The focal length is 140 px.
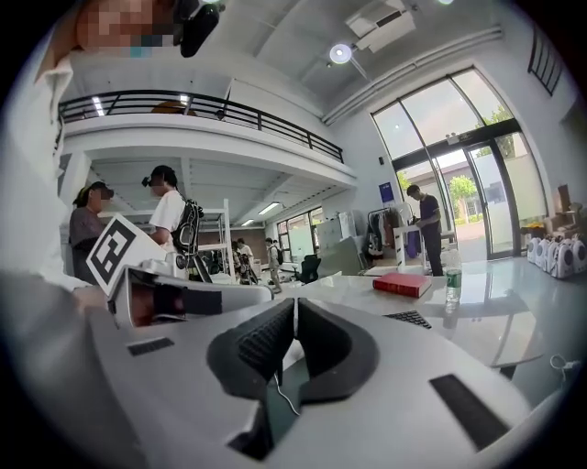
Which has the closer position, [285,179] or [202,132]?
[202,132]

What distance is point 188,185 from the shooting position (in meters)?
2.454

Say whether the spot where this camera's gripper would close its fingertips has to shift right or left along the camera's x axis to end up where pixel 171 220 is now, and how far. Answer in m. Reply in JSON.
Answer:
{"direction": "left", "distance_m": 0.875}

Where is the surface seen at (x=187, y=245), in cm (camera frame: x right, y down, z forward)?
(-81.3, 11.7, 89.1)

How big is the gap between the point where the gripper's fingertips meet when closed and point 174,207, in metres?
1.162

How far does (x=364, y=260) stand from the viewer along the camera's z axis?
3107mm

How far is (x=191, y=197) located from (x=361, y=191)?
14.989 feet

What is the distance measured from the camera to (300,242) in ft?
18.312

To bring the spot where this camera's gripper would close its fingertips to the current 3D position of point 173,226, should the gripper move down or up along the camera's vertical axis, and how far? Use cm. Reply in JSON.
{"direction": "up", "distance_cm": 8.1}

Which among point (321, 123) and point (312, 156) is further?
point (321, 123)

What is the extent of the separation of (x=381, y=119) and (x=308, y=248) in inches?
194.94

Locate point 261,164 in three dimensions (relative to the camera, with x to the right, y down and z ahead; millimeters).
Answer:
(-550, -1093, 2126)

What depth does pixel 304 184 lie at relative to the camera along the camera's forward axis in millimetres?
3841

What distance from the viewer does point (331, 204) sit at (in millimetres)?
4355

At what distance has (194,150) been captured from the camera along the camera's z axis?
145.1 centimetres

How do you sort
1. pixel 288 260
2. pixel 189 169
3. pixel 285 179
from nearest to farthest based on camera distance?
1. pixel 189 169
2. pixel 285 179
3. pixel 288 260

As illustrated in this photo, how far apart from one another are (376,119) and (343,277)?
4.604 m

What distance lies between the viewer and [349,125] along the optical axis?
3.549 meters

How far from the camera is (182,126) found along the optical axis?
1254 millimetres

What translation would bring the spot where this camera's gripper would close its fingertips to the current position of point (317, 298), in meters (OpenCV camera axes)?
(0.139, 0.344, 0.652)

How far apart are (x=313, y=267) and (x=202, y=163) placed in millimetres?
3262

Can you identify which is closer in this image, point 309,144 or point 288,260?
point 309,144

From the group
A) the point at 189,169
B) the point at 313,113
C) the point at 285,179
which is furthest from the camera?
the point at 313,113

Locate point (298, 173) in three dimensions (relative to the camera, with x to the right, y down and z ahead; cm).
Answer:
(6.5, -111.9, 259.9)

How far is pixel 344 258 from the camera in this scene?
3303 millimetres

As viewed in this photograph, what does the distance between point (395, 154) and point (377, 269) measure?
116.06 inches

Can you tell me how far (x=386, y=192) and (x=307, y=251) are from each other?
3398 millimetres
